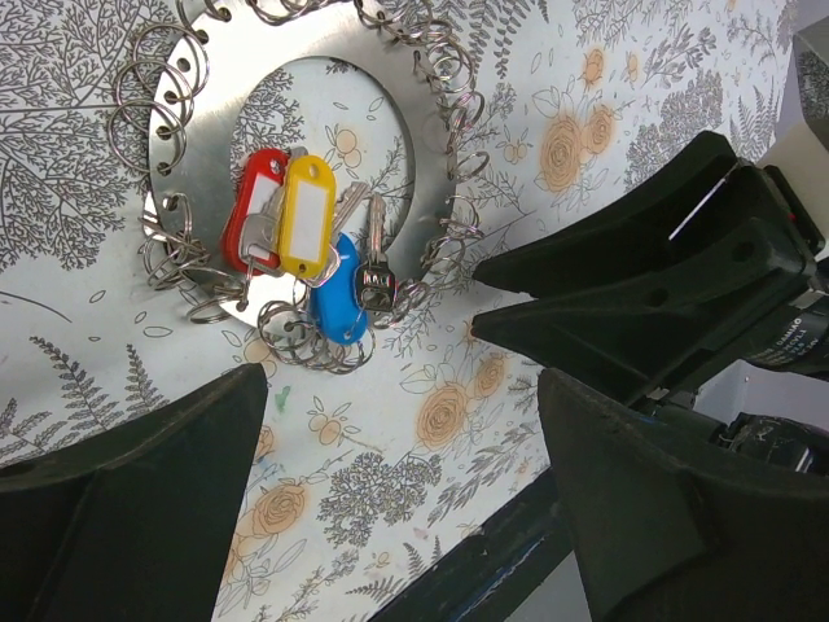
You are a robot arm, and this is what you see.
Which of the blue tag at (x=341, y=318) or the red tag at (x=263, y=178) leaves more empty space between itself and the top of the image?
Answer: The blue tag.
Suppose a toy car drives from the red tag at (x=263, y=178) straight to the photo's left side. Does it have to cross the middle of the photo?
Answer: No.
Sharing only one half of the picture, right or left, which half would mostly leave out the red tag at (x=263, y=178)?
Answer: Right.
